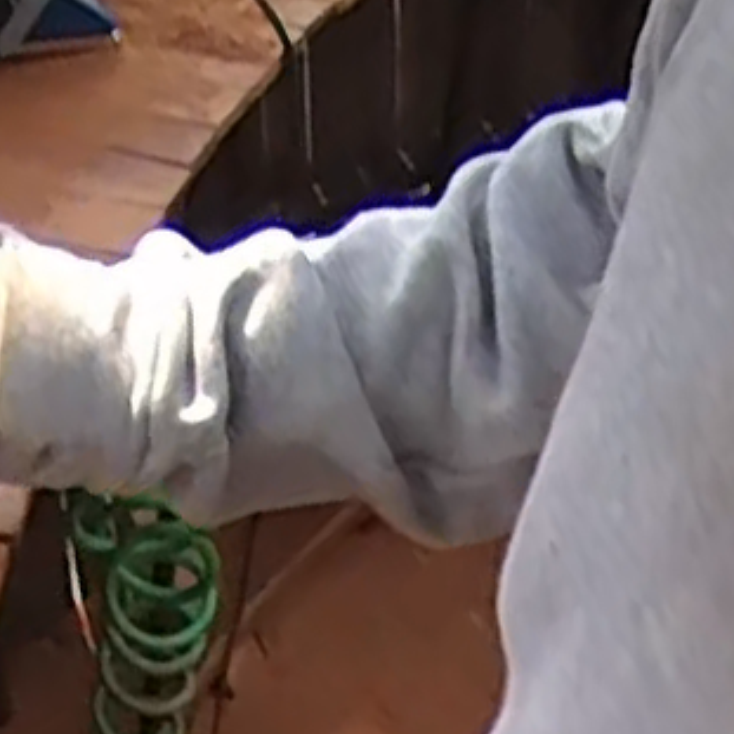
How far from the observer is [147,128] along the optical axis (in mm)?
882

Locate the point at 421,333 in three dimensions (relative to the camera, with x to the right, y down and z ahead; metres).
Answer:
(0.017, -0.011, 0.490)

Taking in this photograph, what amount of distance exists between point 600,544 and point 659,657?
0.026 metres

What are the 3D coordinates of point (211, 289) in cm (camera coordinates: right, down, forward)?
(-5.0, -2.5, 48.7)

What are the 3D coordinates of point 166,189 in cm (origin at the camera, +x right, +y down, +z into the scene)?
(-11.3, -10.0, 84.4)

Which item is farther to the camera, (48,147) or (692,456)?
(48,147)

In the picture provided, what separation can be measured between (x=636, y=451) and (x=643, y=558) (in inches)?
0.77

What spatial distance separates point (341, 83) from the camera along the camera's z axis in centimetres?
179.6

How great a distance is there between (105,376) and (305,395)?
64 mm

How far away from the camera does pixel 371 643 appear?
1756 mm

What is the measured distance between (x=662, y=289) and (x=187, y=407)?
21.5 centimetres

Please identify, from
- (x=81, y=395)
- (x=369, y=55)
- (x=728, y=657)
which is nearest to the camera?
(x=728, y=657)

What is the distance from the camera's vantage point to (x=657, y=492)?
0.272 metres

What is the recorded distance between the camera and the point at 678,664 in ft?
0.859

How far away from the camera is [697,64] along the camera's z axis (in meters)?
0.306

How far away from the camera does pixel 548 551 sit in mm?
313

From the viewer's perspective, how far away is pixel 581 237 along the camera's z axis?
489mm

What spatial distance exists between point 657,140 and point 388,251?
0.195 m

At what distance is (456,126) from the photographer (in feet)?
6.739

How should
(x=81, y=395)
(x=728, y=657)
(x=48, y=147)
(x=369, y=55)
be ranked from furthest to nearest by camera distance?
1. (x=369, y=55)
2. (x=48, y=147)
3. (x=81, y=395)
4. (x=728, y=657)

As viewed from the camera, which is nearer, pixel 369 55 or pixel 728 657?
pixel 728 657

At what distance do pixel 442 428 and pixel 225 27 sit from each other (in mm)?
551
